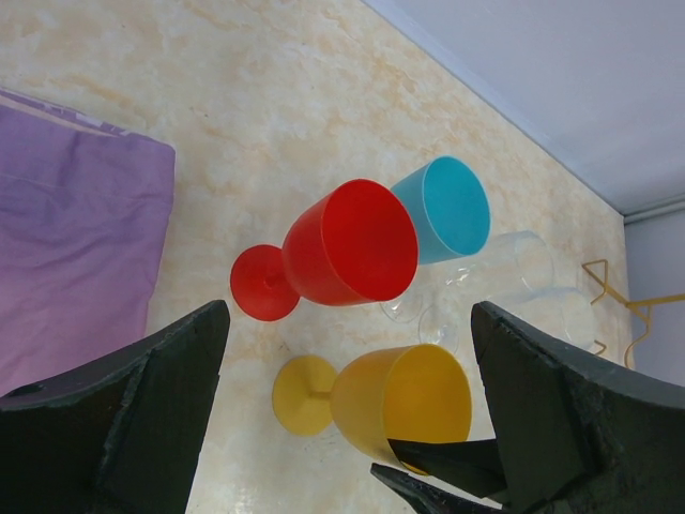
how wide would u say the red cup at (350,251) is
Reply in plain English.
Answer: In reality, the red cup at (350,251) is 69 mm wide.
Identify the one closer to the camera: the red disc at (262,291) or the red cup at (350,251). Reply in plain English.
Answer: Of the two, the red disc at (262,291) and the red cup at (350,251), the one nearest the camera is the red cup.
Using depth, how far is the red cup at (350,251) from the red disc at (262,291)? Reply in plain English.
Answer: The straight-line distance between the red cup at (350,251) and the red disc at (262,291) is 111 mm.
